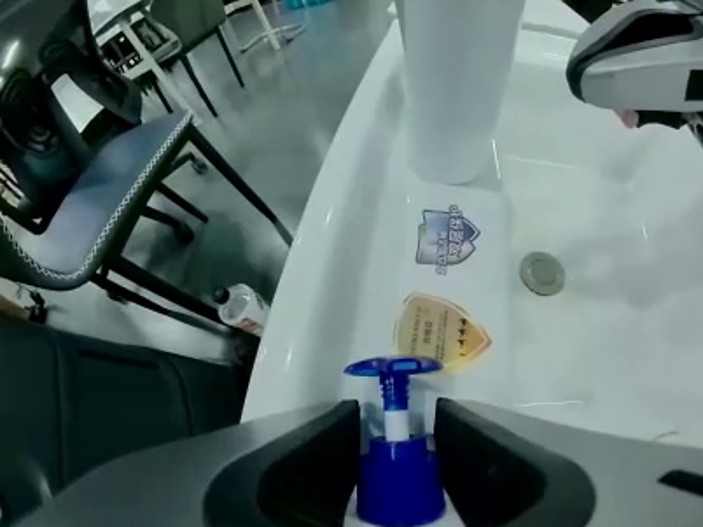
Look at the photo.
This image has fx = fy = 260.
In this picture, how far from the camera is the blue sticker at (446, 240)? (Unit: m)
0.146 meters.
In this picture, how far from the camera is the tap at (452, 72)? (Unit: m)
0.101 meters.
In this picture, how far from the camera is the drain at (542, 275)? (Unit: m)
0.284 meters.
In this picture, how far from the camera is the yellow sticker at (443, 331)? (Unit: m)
0.128 meters.
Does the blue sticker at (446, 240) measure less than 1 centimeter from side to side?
Nope.
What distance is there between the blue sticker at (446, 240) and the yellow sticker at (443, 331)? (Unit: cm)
5.1 centimeters.
